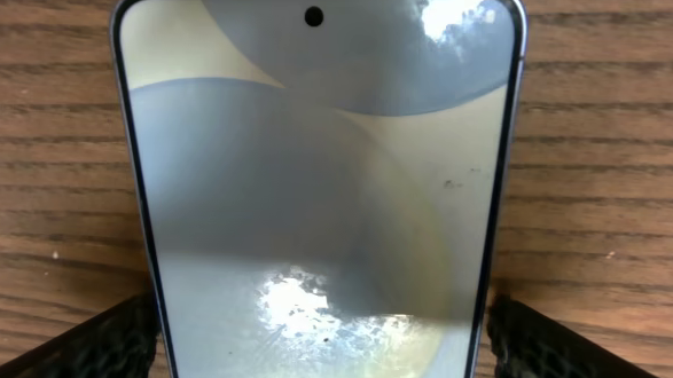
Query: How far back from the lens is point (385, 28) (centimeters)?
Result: I'd estimate 7 cm.
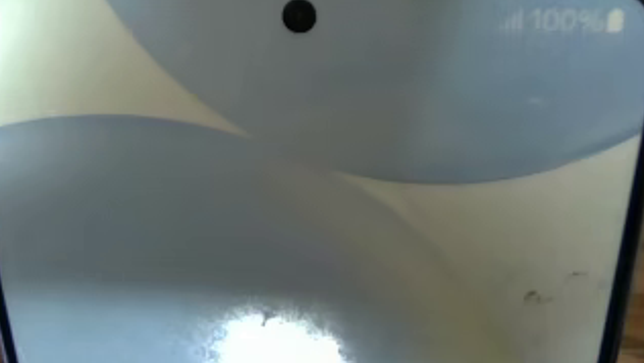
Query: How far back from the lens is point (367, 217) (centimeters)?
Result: I'd estimate 8 cm.
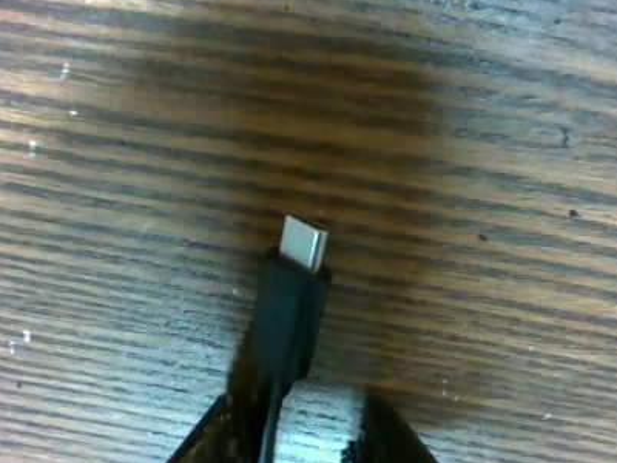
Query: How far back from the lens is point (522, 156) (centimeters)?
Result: I'd estimate 8 cm.
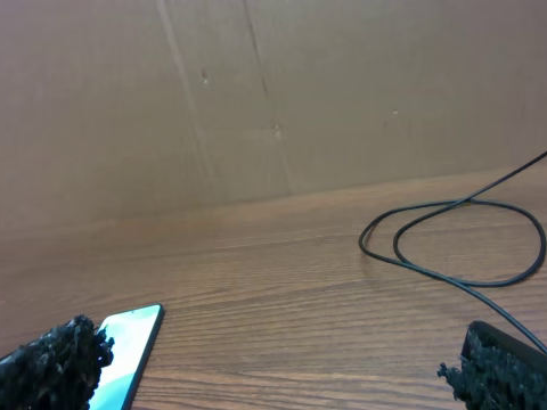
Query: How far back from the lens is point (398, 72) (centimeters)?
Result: I'd estimate 53 cm.
